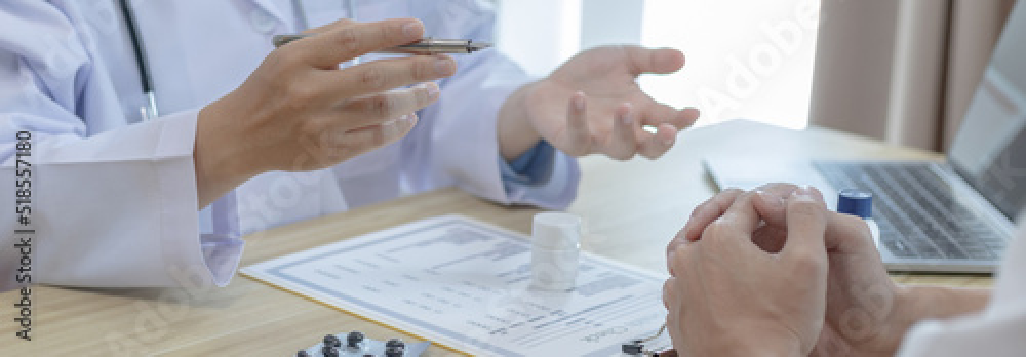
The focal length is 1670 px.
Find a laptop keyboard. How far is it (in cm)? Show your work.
Location: (918, 210)
Endpoints: (815, 163), (998, 257)
Apparent size = sqrt((998 - 815)^2 + (257 - 163)^2) = 206 px
True size: about 16.2 cm
Distance from the camera = focal length * true size / apparent size = 1670 * 16.2 / 206 = 131.3 cm
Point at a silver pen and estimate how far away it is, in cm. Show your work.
Location: (411, 48)
Endpoints: (271, 40), (491, 46)
Apparent size = sqrt((491 - 271)^2 + (46 - 40)^2) = 220 px
True size: about 14.4 cm
Distance from the camera = focal length * true size / apparent size = 1670 * 14.4 / 220 = 109.3 cm
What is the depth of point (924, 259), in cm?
121.0
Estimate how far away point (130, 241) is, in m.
1.14
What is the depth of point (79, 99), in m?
1.29
